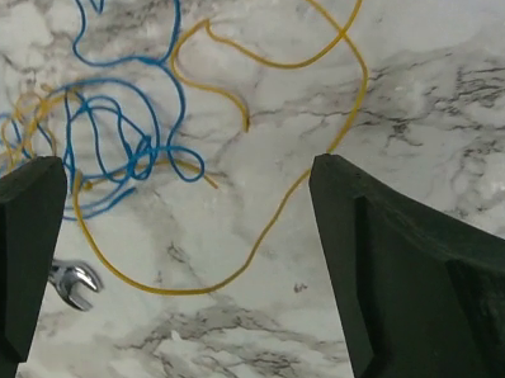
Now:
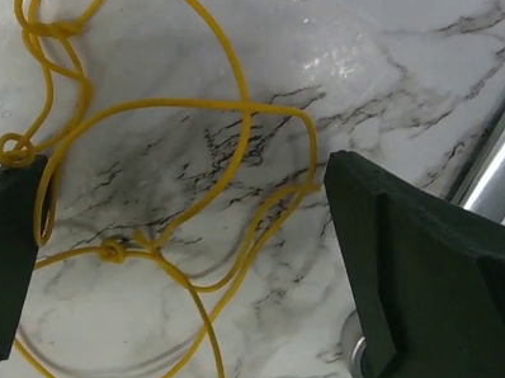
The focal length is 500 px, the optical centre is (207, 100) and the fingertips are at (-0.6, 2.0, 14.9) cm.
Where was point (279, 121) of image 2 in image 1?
out of view
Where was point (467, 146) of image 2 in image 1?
out of view
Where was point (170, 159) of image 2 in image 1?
[425, 79]
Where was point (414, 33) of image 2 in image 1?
out of view
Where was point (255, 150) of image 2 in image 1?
[490, 96]
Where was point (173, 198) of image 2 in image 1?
[414, 107]
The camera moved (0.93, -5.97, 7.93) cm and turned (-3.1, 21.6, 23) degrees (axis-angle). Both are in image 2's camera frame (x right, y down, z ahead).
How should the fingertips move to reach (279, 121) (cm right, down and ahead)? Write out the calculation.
Match in image 1: out of view, so can't triangulate
Estimated depth ≈ 15.6 cm
Right of the camera = (x − centre x) × depth / focal length = (279 − 207) × 15.6 / 500 = 2.2 cm
Down from the camera = (y − centre y) × depth / focal length = (121 − 100) × 15.6 / 500 = 0.7 cm
From the fingertips = (right, down, depth) − fingertips = (2.2, 0.7, 15.6) − (-0.6, 2.0, 14.9) = (2.8, -1.3, 0.7) cm
Between the fingers? maybe
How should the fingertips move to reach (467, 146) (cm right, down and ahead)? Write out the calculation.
Match in image 1: out of view, so can't triangulate
Estimated depth ≈ 16.3 cm
Right of the camera = (x − centre x) × depth / focal length = (467 − 207) × 16.3 / 500 = 8.5 cm
Down from the camera = (y − centre y) × depth / focal length = (146 − 100) × 16.3 / 500 = 1.5 cm
From the fingertips = (right, down, depth) − fingertips = (8.5, 1.5, 16.3) − (-0.6, 2.0, 14.9) = (9.1, -0.5, 1.4) cm
Between the fingers? no
